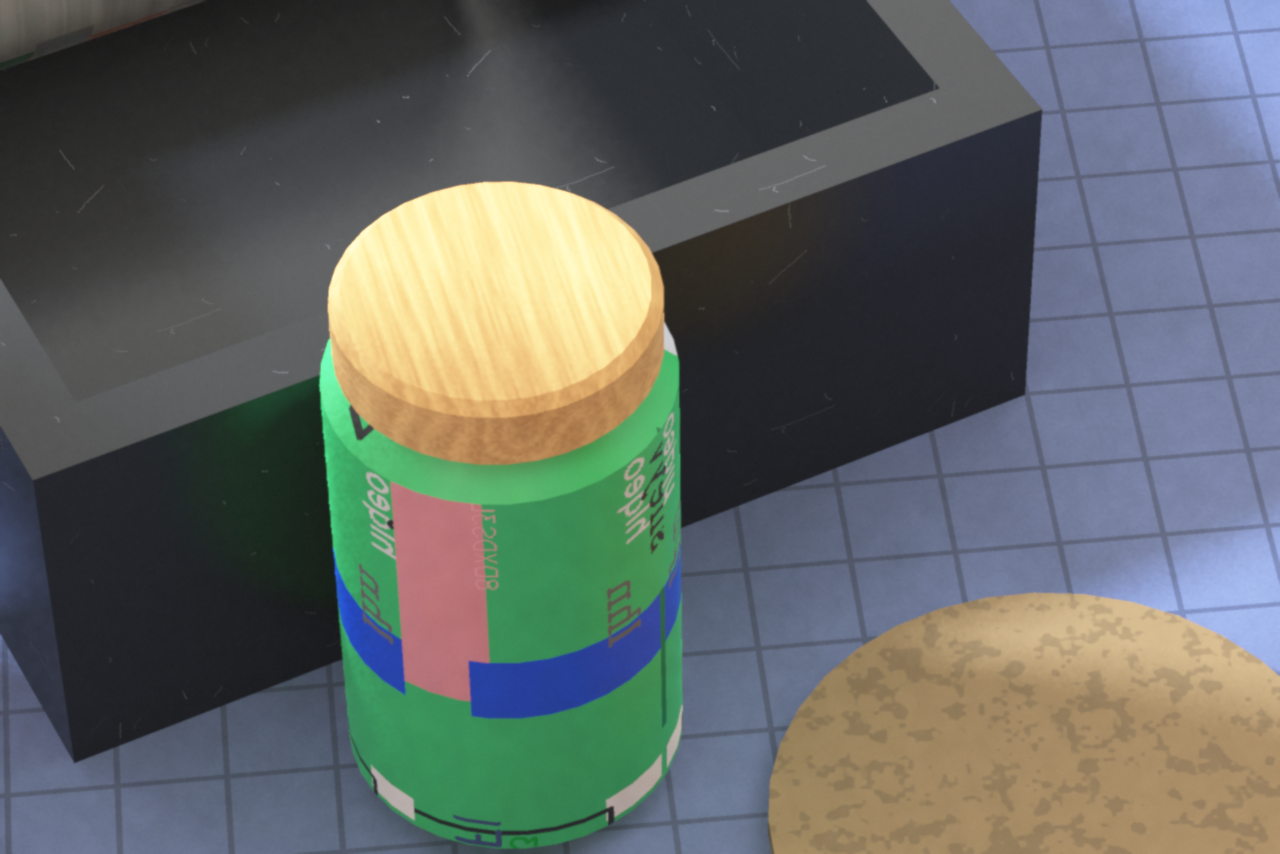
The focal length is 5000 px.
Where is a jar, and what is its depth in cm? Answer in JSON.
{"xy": [505, 513], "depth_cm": 82.4}
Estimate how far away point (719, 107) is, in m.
1.03
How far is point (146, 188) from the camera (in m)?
1.01
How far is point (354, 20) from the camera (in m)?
1.05
